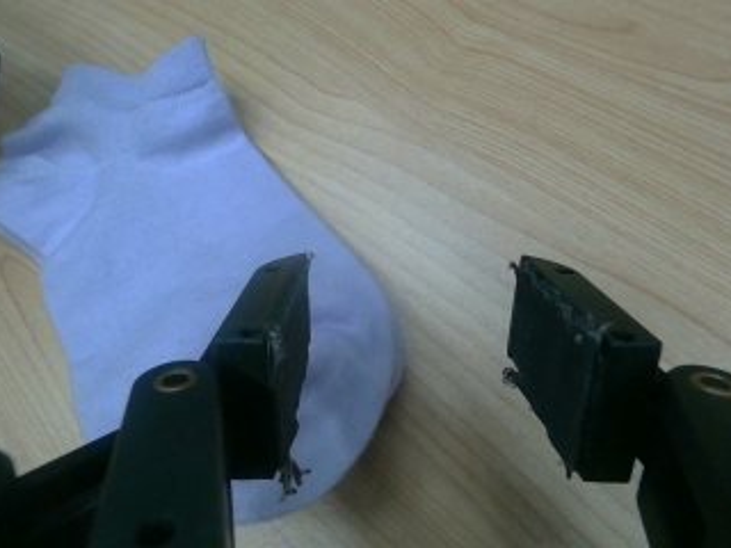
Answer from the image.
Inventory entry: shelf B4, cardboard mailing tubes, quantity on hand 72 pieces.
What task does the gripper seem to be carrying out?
Picking up a sock
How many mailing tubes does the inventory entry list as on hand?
The entry lists 72 pieces on hand.
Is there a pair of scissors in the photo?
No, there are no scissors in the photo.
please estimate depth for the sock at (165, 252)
~0.165 m
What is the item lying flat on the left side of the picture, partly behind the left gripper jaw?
It is a pale lavender-blue sock.
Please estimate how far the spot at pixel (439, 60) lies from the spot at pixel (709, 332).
~0.134 m
